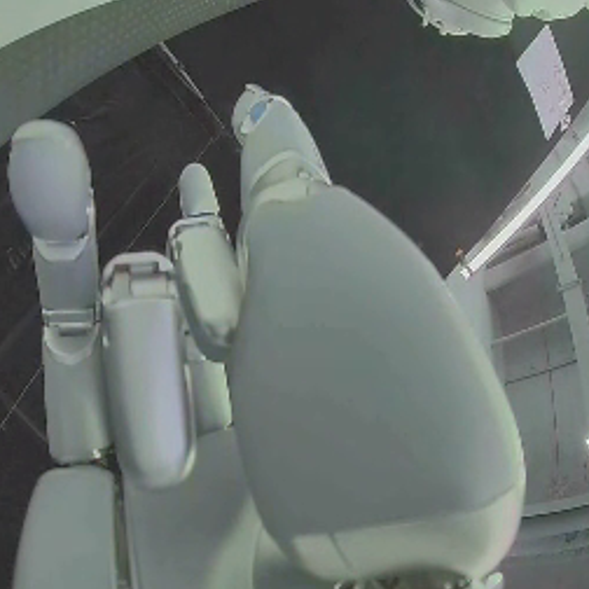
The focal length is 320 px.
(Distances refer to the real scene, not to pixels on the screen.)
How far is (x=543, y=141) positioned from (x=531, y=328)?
1993mm

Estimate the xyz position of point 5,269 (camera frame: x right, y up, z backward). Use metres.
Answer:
(-0.632, 0.017, -0.517)

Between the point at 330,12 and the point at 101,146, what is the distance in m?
0.749

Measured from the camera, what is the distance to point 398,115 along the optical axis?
3.127 feet

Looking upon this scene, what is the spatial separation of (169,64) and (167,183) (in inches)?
11.34

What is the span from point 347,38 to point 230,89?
0.403m

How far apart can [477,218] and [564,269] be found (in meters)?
1.651

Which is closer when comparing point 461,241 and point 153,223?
point 153,223

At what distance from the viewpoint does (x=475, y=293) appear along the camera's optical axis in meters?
2.472

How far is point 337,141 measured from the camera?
39.11 inches

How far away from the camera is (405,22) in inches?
32.14

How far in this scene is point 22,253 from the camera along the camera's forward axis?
1.817ft

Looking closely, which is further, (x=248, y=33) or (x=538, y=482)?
(x=538, y=482)

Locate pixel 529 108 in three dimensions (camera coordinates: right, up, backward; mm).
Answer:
(901, 525, -907)

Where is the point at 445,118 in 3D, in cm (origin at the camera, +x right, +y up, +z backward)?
(53.3, 47.7, -95.0)

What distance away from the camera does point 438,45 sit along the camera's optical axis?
0.844 m

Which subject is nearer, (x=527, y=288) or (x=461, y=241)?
(x=461, y=241)

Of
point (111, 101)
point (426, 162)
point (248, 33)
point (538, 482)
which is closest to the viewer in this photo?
point (111, 101)

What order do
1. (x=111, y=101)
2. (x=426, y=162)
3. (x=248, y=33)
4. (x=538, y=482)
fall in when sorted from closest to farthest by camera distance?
(x=111, y=101), (x=248, y=33), (x=426, y=162), (x=538, y=482)

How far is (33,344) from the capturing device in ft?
1.854

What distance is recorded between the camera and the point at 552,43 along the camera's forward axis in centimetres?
79.3

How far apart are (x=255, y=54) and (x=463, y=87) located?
2.371 feet

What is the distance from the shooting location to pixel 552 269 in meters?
2.353
